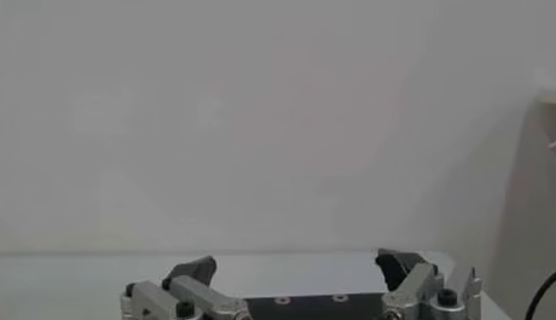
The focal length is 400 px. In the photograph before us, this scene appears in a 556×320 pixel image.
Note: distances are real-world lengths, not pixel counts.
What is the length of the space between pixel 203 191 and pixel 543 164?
44.4 centimetres

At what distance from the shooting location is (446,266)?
1.644 ft

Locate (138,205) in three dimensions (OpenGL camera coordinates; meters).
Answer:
(-0.190, -0.063, -0.539)

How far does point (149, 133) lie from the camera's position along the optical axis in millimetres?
518

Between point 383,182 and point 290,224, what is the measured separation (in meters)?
0.136

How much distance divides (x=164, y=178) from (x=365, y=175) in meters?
0.267

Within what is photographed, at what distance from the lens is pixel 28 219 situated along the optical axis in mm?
541

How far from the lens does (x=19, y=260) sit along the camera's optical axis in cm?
53.6

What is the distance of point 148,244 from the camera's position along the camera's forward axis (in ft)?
1.810

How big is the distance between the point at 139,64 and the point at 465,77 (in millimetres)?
409

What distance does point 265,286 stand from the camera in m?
0.460

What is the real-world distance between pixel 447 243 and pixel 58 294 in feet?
1.625

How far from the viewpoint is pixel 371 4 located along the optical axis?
483 mm

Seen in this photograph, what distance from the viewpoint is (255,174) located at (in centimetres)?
52.9

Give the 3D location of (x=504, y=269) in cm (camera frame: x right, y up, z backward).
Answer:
(31.4, -15.2, -54.6)

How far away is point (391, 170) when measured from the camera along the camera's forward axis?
52.5 centimetres

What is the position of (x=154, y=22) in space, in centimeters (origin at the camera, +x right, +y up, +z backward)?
(-15.2, 16.9, -49.1)

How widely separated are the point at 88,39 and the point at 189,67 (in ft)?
0.422

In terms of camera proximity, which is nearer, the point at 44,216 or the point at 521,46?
the point at 521,46
